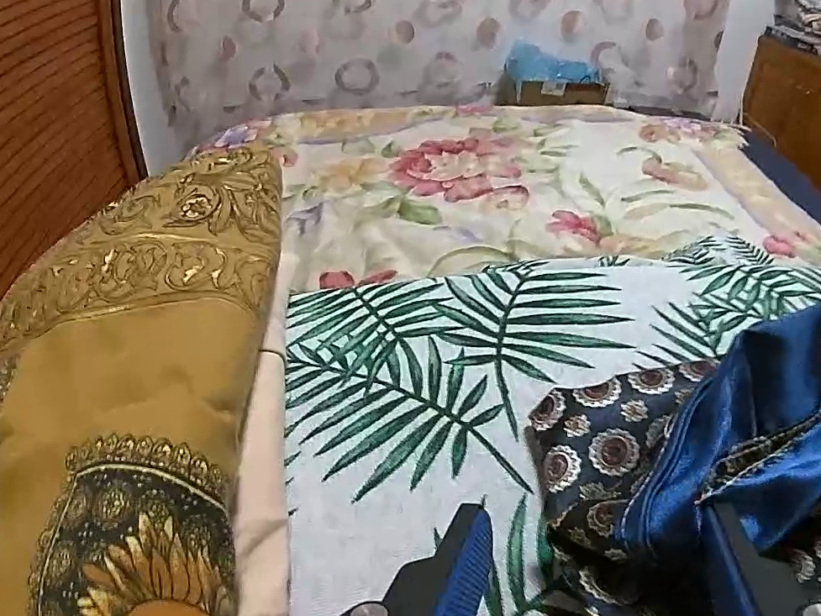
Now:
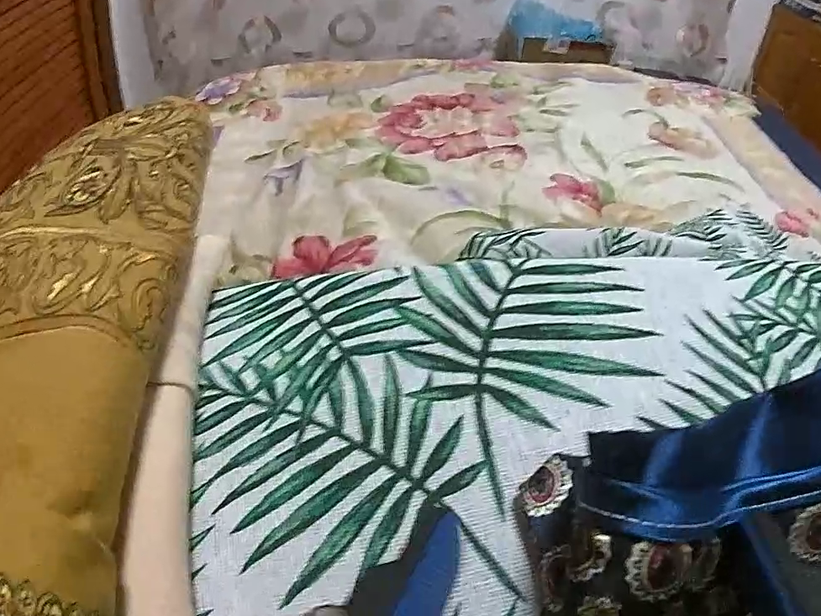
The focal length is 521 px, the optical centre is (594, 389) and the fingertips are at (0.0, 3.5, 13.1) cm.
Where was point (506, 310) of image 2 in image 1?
[516, 305]
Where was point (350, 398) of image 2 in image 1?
[404, 365]
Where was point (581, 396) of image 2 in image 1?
[573, 361]
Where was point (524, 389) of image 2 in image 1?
[531, 357]
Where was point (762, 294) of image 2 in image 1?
[717, 290]
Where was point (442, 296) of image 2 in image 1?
[468, 296]
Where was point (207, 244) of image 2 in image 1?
[286, 259]
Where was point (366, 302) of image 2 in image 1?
[411, 301]
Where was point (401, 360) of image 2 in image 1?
[440, 339]
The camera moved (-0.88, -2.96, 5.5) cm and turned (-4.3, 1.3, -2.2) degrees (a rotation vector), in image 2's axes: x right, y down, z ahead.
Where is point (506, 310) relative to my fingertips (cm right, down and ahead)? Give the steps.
Same point in image 1: (516, 305)
Lens distortion: small
Corrected for the turn = (516, 305) rotated by (4.3, -1.3, 2.2) degrees = (507, 261)
Disparity in y = 261 − 310 = -49 px
Pixels from centre = 261 − 389 = -128 px
Depth = (focal length × move down − pixels from centre × move ahead) / disparity = (521 × (-2.96) − (-128) × 5.5) / (-49) = (-1542.16 − (-704)) / (-49) = -838.16 / (-49) = 17.1 cm
Right of the camera = (x − centre x) × depth / focal length = (506 − 594) × 17.1 / 521 = -2.9 cm
Down from the camera = (y − centre y) × depth / focal length = (310 − 389) × 17.1 / 521 = -2.6 cm
Offset = (right, down, depth) − fingertips = (-2.9, -2.6, 17.1) − (0.0, 3.5, 13.1) = (-2.9, -6.1, 4.0) cm
If I closed now, would that point be between the fingertips? no
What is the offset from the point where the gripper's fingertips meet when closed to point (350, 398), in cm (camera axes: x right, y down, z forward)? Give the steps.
Same point in image 1: (404, 365)
Lens distortion: significant, but it mostly cancels in the depth
Corrected for the turn = (404, 365) rotated by (4.3, -1.3, 2.2) degrees = (391, 318)
Disparity in y = 318 − 398 = -80 px
Pixels from centre = 318 − 389 = -71 px
Depth = (focal length × move down − pixels from centre × move ahead) / disparity = (521 × (-2.96) − (-71) × 5.5) / (-80) = (-1542.16 − (-390.5)) / (-80) = -1151.66 / (-80) = 14.4 cm
Right of the camera ≈ -7.3 cm
Down from the camera ≈ 0.3 cm
Offset = (right, down, depth) − fingertips = (-7.3, 0.3, 14.4) − (0.0, 3.5, 13.1) = (-7.3, -3.2, 1.3) cm
If I closed now, would that point be between the fingertips? no
